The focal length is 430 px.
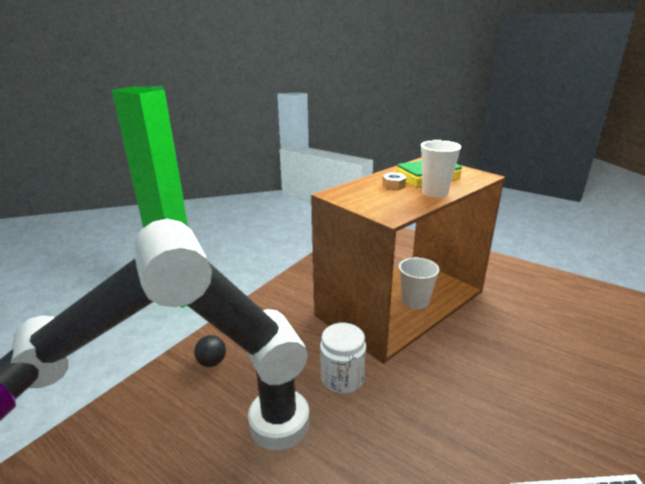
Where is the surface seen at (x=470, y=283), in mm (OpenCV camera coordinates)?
(341, 97, 1001)

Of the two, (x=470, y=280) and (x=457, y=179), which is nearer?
(x=457, y=179)

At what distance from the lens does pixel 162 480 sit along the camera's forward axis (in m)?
0.600

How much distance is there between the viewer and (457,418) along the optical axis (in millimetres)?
684

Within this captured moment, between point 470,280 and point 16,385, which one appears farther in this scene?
point 470,280

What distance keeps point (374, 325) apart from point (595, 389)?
1.262 feet

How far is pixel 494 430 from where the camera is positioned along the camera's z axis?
26.20 inches

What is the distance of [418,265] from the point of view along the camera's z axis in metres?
0.948

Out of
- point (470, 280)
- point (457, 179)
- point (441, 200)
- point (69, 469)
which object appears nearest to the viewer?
point (69, 469)

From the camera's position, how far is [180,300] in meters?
0.463

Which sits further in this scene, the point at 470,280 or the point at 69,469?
the point at 470,280

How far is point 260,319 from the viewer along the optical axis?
1.800ft

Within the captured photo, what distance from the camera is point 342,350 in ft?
2.255

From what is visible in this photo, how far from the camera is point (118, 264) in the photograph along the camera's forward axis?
2509mm

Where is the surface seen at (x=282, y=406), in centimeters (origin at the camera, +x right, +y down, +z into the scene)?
(-5.7, 23.7, 62.3)

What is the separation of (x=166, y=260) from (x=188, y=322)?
1702mm

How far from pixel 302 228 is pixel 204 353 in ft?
7.094

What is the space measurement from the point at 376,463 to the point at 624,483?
1.068ft

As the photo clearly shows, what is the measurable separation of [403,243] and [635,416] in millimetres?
646

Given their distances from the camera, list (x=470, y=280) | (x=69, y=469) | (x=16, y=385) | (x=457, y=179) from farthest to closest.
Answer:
(x=470, y=280), (x=457, y=179), (x=69, y=469), (x=16, y=385)

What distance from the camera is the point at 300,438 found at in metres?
0.645

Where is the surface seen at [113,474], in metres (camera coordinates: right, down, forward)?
(-0.294, 0.327, 0.609)

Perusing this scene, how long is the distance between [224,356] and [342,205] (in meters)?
0.345
